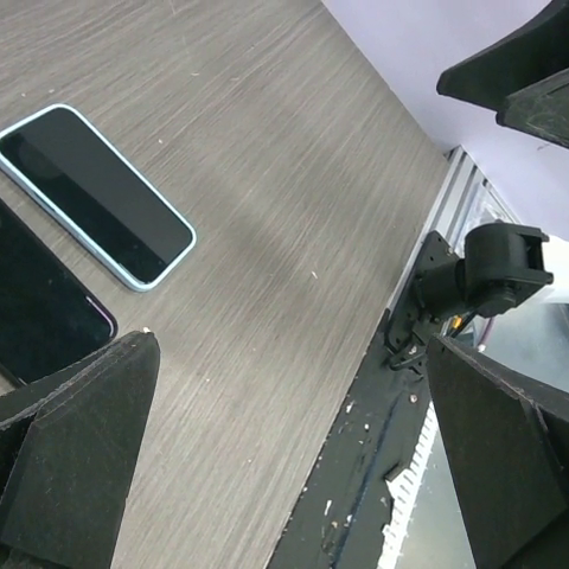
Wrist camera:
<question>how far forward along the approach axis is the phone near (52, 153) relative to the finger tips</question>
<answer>215 millimeters</answer>
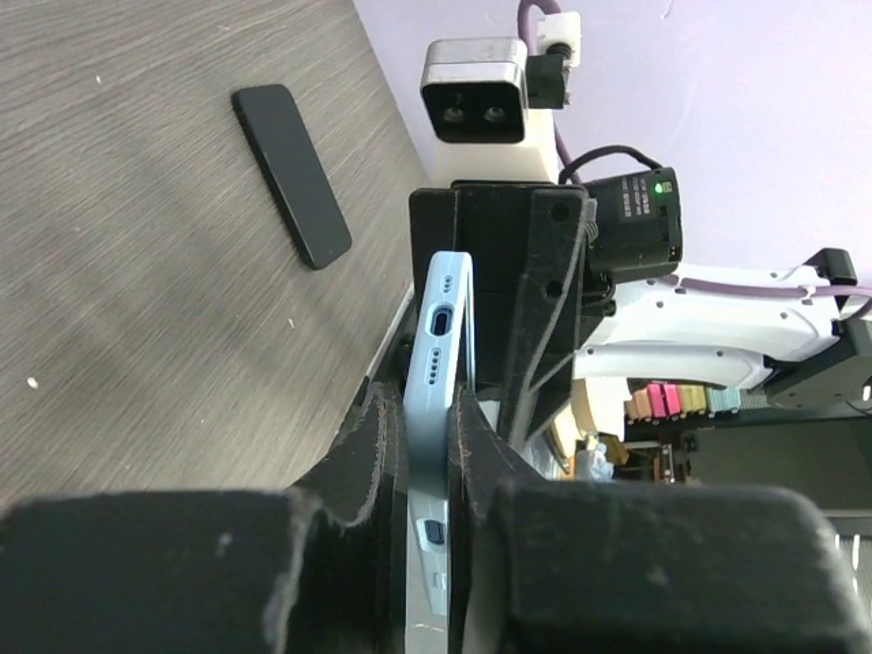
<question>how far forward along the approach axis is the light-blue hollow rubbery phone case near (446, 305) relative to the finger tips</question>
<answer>10 millimeters</answer>
